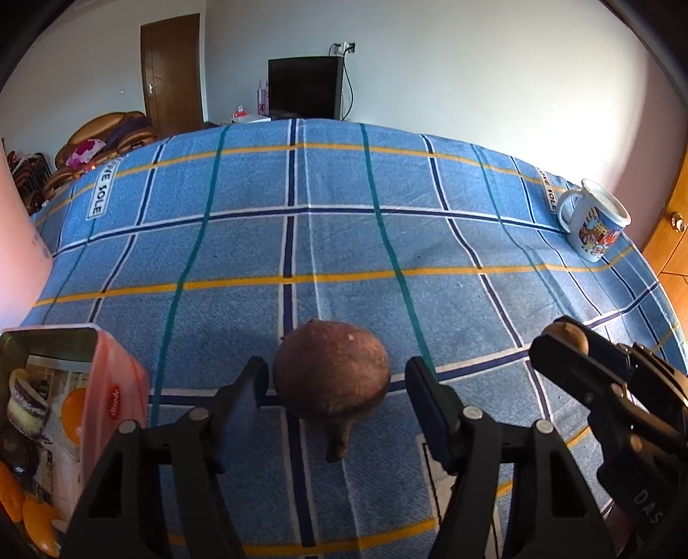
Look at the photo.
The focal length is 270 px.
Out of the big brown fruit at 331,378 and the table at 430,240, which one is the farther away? the table
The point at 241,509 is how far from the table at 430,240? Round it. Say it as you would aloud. twenty-three centimetres
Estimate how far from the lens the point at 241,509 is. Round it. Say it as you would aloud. eight centimetres
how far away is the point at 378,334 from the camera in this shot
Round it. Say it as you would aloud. fifteen centimetres
